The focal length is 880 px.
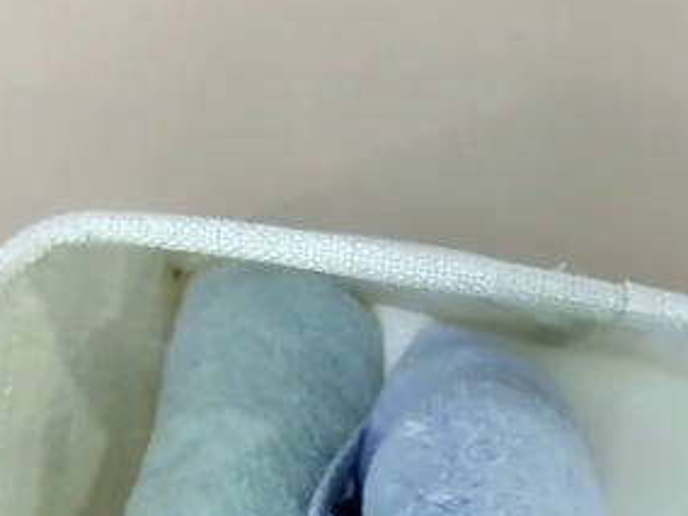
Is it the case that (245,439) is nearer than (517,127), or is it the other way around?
(245,439)

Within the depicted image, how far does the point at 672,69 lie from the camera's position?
30.5cm

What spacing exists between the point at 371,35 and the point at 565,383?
14.3 centimetres

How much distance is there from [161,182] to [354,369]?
0.359 ft

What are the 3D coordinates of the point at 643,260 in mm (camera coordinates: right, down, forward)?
(106, -1, 302)

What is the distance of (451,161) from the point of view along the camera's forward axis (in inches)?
12.22

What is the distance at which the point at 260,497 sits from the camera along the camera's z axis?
22.3 cm

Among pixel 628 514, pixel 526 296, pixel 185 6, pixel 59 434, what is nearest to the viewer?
pixel 526 296

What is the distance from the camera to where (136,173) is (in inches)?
12.62

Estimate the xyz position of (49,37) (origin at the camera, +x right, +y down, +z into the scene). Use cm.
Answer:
(-11.6, -8.8, 32.7)

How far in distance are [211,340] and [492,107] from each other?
131 mm

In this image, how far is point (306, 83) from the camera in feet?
1.039

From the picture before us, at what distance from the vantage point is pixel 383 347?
0.917 feet

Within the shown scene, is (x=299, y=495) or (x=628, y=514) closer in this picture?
(x=299, y=495)

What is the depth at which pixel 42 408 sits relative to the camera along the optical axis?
0.209 meters

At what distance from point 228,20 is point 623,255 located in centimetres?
16.8

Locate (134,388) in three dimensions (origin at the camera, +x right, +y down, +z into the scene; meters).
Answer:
(-0.066, 0.039, 0.268)

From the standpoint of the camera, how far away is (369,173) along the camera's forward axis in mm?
313

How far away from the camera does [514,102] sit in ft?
1.015

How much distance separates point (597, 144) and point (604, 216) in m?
0.026

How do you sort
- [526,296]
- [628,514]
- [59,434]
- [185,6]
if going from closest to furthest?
[526,296] < [59,434] < [628,514] < [185,6]

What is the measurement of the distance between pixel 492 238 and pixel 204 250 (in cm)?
15.5

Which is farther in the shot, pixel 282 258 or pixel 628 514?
pixel 628 514
